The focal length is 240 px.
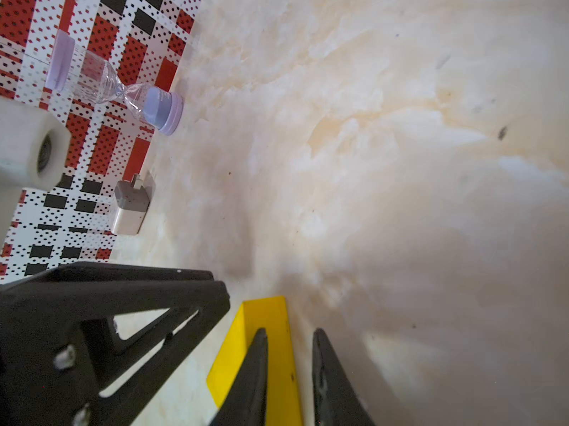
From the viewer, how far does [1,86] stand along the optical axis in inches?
10.11

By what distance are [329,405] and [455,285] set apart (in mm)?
53

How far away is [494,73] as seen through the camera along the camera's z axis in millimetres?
82

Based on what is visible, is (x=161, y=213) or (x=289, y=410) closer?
(x=289, y=410)

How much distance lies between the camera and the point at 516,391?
68mm

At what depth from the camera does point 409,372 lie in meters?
0.084

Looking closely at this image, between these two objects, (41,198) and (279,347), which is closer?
(279,347)

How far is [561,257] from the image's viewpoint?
0.217 ft

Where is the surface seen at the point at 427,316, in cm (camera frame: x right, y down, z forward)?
(4.9, 3.3, 8.4)

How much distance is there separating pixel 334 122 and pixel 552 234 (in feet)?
0.288

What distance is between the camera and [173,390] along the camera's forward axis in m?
0.178

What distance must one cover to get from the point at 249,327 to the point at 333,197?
0.219 ft

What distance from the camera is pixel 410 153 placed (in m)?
0.095

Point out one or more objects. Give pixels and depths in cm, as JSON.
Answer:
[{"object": "plug cube", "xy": [132, 206], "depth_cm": 25.2}, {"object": "yellow wedge", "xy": [263, 311], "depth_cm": 11.2}, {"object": "hourglass", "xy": [116, 87], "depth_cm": 21.5}]

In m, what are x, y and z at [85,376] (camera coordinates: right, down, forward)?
(-0.075, 0.057, 0.090)

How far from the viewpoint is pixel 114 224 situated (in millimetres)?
253

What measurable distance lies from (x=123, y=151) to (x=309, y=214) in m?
0.358

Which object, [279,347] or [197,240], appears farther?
[197,240]
